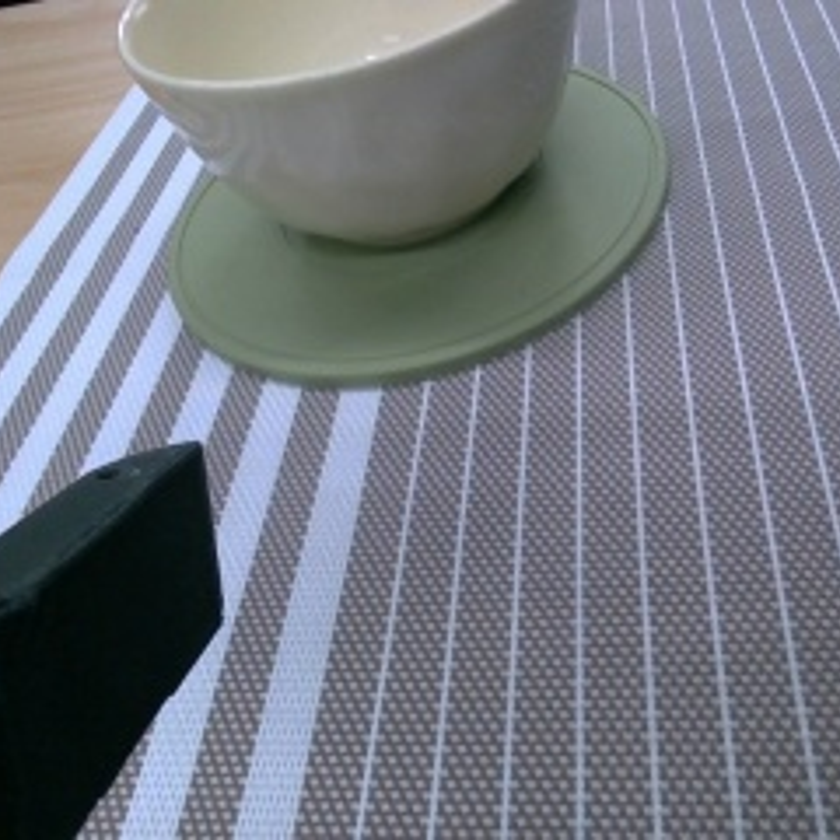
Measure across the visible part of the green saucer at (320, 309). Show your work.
Actual size ≈ 14.5 cm
Edges: (188, 320), (666, 173)
Size in pixels = √((666 - 188)² + (320 - 173)²) = 500 px
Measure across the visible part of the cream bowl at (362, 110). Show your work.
Actual size ≈ 9.4 cm
Edges: (173, 122), (551, 122)
Size in pixels = 551 - 173 = 378 px
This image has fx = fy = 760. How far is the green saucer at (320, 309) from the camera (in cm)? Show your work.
Distance = focal length · actual size / size in pixels = 760 · 14.5 / 500 = 22.0 cm
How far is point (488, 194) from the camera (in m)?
0.206
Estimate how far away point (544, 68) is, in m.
0.185
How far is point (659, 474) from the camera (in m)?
0.165
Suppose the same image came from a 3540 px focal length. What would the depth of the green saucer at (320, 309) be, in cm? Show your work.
Distance = focal length · actual size / size in pixels = 3540 · 14.5 / 500 = 102.7 cm
